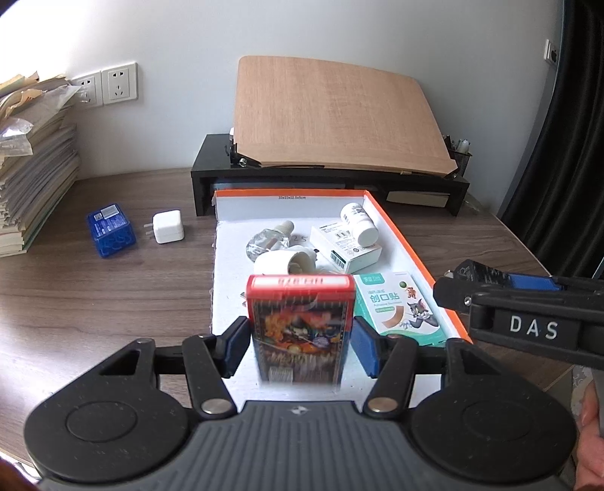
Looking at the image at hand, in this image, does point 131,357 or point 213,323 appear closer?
point 131,357

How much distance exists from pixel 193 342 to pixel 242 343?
3.2cm

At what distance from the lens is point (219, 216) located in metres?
0.392

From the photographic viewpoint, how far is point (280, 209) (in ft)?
1.332

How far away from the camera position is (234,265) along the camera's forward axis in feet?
1.083

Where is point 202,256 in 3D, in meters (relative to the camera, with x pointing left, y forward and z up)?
(0.124, 0.340, 0.002)

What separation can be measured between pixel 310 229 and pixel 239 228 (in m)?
0.101

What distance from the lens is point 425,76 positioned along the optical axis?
1.650 ft

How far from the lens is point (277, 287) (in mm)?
129

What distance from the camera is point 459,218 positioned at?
495 millimetres

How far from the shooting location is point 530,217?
690 mm

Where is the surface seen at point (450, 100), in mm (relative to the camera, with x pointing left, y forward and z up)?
(-368, 545, 390)

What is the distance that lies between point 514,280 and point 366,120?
0.375 meters

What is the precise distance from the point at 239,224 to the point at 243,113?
180 millimetres

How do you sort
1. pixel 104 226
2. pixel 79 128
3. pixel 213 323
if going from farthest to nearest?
pixel 79 128 → pixel 104 226 → pixel 213 323

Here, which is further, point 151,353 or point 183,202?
point 183,202

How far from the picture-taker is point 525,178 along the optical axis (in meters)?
0.660

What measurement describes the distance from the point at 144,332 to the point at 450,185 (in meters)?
0.518

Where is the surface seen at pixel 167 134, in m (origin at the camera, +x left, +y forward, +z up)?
(0.281, 0.504, 0.259)

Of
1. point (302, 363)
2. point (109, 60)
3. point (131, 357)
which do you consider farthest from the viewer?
point (109, 60)

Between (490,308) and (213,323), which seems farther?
(213,323)

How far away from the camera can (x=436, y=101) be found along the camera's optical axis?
54.6 cm

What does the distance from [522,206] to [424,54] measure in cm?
58.1
